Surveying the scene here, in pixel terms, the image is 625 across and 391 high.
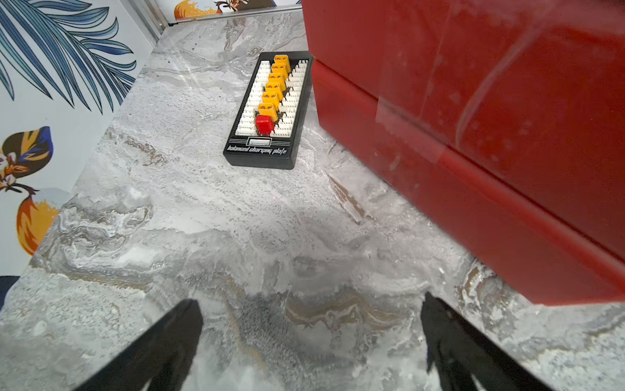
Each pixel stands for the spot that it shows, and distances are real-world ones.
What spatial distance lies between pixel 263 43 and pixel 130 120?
0.20 m

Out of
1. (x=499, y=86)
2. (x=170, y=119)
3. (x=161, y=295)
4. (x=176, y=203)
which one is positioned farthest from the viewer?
(x=170, y=119)

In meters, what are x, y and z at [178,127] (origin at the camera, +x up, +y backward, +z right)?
(0.074, -0.271, -0.155)

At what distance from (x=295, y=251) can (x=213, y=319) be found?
7.4 centimetres

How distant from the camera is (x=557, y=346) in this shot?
0.490ft

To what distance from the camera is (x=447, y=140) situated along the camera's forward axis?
0.12 m

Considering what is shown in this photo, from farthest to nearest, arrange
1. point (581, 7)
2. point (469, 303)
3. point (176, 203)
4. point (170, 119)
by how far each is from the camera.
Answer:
point (170, 119) > point (176, 203) > point (469, 303) > point (581, 7)

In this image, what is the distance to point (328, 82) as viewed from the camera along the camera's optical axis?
17.0 cm

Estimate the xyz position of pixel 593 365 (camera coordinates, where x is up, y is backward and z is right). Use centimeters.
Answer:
(-9.1, -14.4, 16.1)

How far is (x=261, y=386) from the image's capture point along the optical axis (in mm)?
161

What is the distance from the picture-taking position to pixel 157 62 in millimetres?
339

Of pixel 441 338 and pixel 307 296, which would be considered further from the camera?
pixel 307 296

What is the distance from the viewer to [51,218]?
0.789ft

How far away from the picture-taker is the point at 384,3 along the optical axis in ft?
0.32

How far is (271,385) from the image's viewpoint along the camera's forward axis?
0.526ft

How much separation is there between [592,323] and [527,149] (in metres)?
0.14

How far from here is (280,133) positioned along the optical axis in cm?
22.4

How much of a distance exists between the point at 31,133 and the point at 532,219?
0.41 m

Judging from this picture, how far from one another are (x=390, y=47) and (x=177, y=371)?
0.494ft

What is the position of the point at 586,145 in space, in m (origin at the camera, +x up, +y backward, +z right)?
(0.015, -0.075, 0.087)

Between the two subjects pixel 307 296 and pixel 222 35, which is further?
pixel 222 35

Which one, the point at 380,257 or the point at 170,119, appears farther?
the point at 170,119

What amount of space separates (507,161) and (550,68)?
0.04 metres
